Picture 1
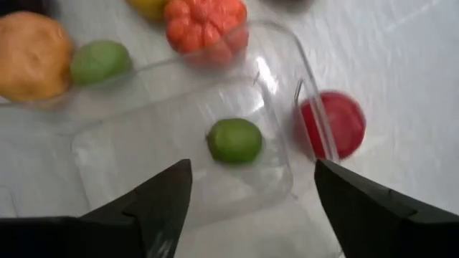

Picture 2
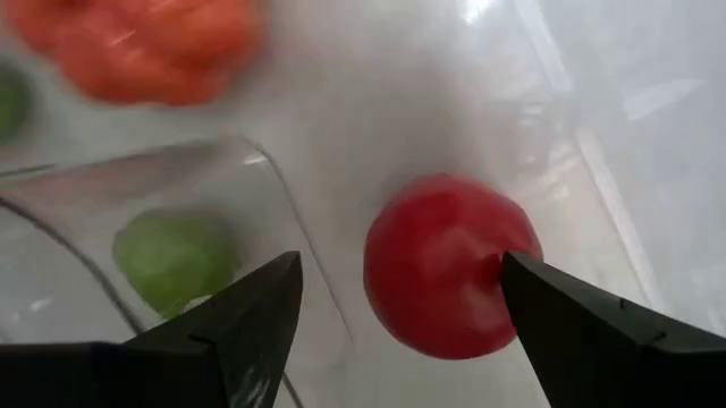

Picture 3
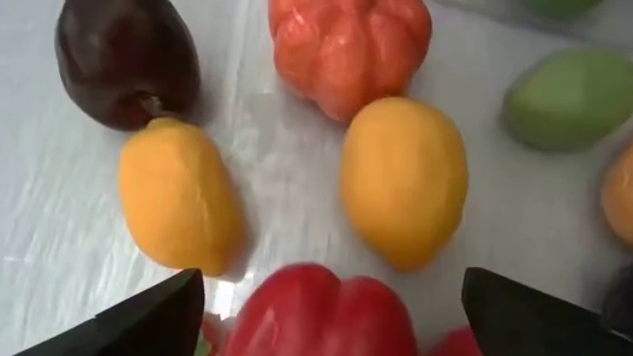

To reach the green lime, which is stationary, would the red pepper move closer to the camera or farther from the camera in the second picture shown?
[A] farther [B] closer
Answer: A
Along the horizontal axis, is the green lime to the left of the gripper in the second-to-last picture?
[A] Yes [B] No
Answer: A
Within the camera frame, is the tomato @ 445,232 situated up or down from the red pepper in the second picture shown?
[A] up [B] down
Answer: B
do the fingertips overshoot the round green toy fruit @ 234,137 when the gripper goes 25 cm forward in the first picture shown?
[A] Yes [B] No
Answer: A
